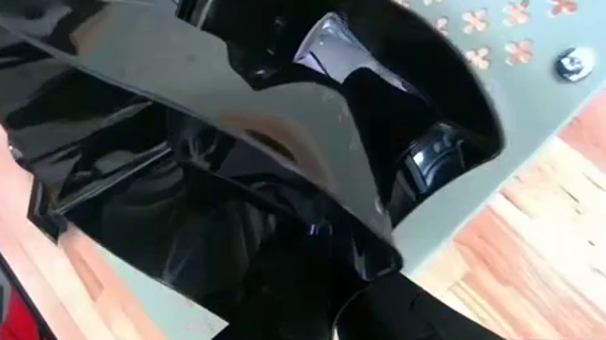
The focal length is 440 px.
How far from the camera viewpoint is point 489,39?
0.13 metres

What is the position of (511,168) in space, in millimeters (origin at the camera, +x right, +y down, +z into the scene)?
(63, 0, 132)

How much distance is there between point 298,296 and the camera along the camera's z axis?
7.1 centimetres

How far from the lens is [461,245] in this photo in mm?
289

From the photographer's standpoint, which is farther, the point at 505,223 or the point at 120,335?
the point at 120,335

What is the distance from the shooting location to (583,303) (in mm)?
258

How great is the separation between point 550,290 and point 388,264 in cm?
23.2

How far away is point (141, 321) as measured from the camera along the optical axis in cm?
45.2

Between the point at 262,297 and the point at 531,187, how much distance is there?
243mm

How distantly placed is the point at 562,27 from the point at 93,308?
52.4cm

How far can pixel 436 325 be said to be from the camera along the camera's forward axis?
0.06 m

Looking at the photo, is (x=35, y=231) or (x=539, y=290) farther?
(x=35, y=231)

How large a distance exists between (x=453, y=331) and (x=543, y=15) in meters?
0.10

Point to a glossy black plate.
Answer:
[190,136]

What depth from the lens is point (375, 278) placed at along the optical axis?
7.9 cm

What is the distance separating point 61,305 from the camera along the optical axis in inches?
20.52

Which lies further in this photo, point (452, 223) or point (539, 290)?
point (539, 290)

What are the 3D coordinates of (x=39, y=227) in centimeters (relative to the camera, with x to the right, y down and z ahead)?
(-30.8, 6.7, 49.4)
